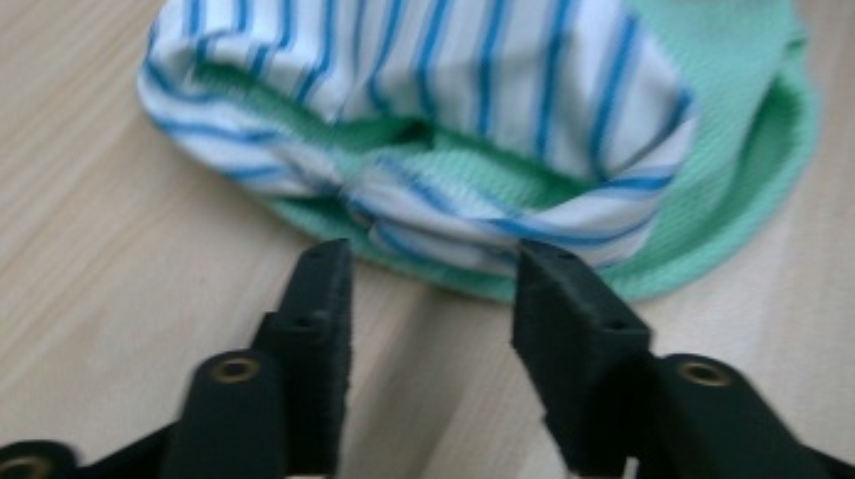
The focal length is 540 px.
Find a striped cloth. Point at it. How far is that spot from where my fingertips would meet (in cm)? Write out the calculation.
Where the fingertips would meet: at (433, 286), depth ≈ 11.4 cm
Striped cloth: at (490, 47), depth ≈ 11.3 cm
Forward = object depth - fingertip depth = 11.3 - 11.4 = -0.1 cm
Right of the fingertips ≈ 1.2 cm
Down from the fingertips ≈ -5.1 cm
Straight-line distance = √(forward² + right² + down²) = √((-0.1)² + 1.2² + (-5.1)²) = 5.2 cm
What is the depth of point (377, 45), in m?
0.13
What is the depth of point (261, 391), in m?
0.06
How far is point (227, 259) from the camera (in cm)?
14.5
